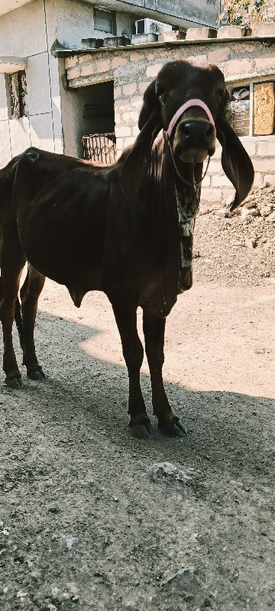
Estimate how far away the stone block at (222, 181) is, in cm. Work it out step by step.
Endpoints: (211, 180), (229, 181)
Real span ≈ 31.7 cm
Span in pixels = √((229 − 211)² + (181 − 180)²) = 18 px
Focal length ≈ 530 px
Depth = focal length × real span ÷ span in pixels = 530 × 31.7 ÷ 18 = 933.4 cm
